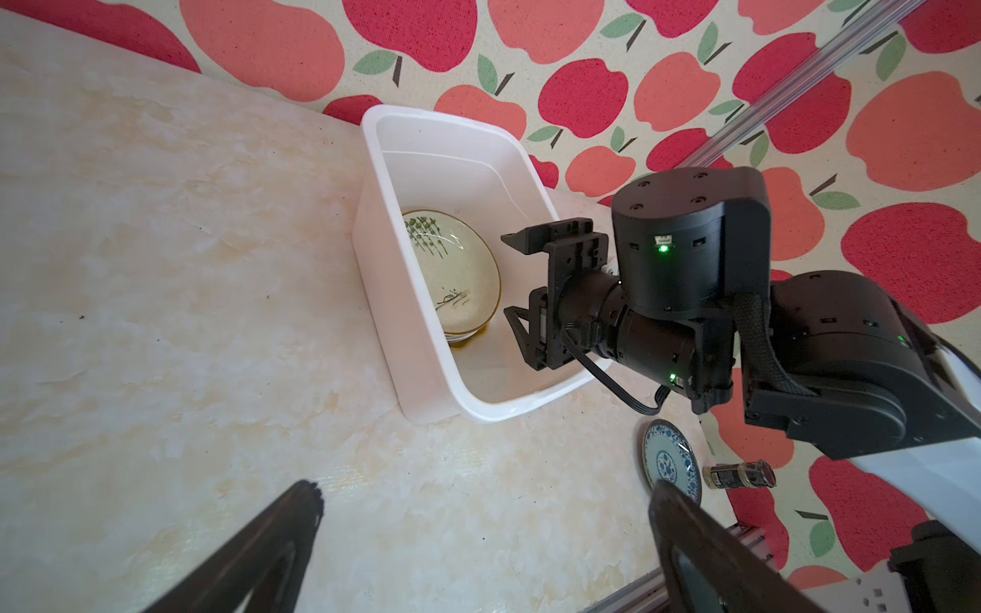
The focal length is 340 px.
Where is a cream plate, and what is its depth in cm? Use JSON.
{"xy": [458, 264], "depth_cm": 50.2}
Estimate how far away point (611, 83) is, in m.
0.637
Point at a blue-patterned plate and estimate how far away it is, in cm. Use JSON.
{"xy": [669, 458], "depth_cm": 63.5}
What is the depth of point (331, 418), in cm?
38.4
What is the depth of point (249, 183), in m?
0.447
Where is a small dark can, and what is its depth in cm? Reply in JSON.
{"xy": [751, 473], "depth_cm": 60.3}
